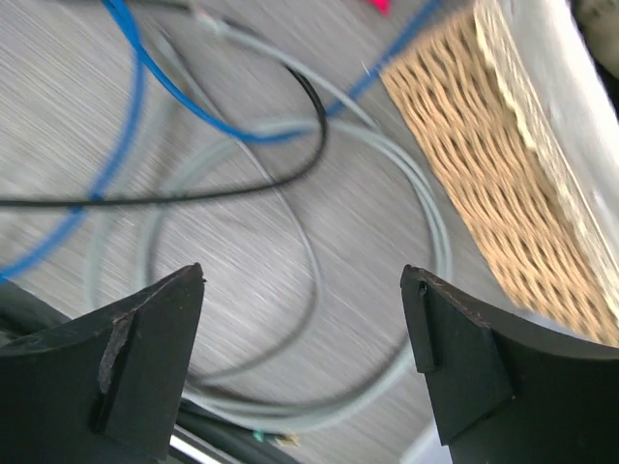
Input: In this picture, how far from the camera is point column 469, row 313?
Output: 9.5 centimeters
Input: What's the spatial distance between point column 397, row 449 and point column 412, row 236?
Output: 22.2 centimeters
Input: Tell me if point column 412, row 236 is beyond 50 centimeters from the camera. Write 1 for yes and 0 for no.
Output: 0
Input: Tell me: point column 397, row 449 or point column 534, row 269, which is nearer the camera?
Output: point column 534, row 269
